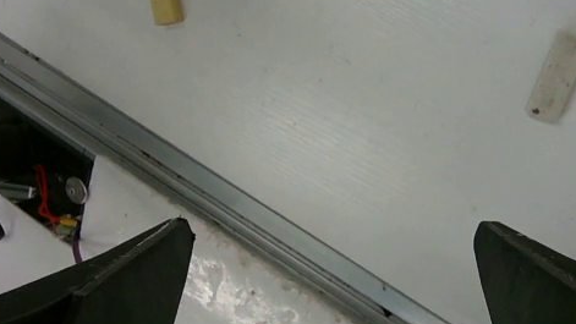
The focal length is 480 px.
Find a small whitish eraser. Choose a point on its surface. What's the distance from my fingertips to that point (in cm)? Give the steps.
Where the fingertips would meet: at (329, 230), depth: about 14.9 cm
Small whitish eraser: at (571, 48), depth: about 28.9 cm
Ahead = object depth - fingertip depth = 28.9 - 14.9 = 14.0 cm
Right of the fingertips: about 14.6 cm
Down from the fingertips: about -9.0 cm
Total distance = sqrt(ahead^2 + right^2 + down^2) = sqrt(14.0^2 + 14.6^2 + (-9.0)^2) = 22.1 cm
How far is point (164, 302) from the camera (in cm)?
13.0
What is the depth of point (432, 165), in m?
0.35
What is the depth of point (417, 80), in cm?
33.8
